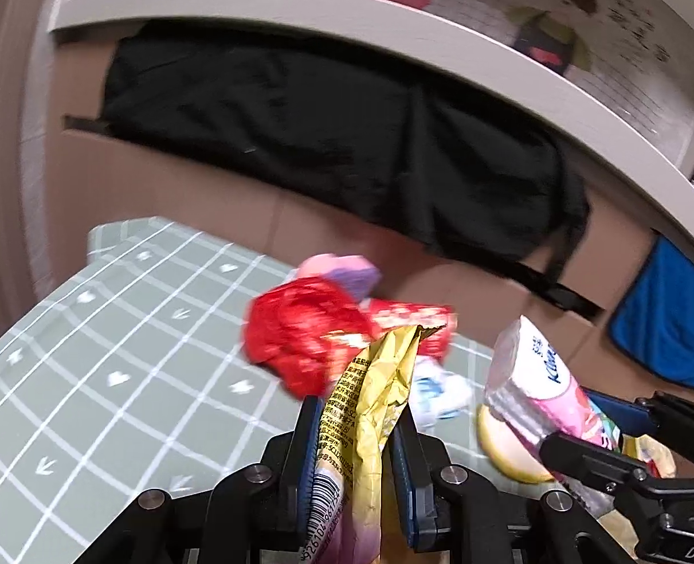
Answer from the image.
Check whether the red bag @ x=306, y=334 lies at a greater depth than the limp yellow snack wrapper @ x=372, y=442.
Yep.
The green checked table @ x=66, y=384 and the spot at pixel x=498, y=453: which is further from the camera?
The spot at pixel x=498, y=453.
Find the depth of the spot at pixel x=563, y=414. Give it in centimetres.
Approximately 11.8 centimetres.
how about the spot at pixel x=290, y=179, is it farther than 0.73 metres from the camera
Nope.
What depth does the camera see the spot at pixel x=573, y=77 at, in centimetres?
Approximately 67.7 centimetres.
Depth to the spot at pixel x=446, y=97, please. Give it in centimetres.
Approximately 31.6 centimetres.
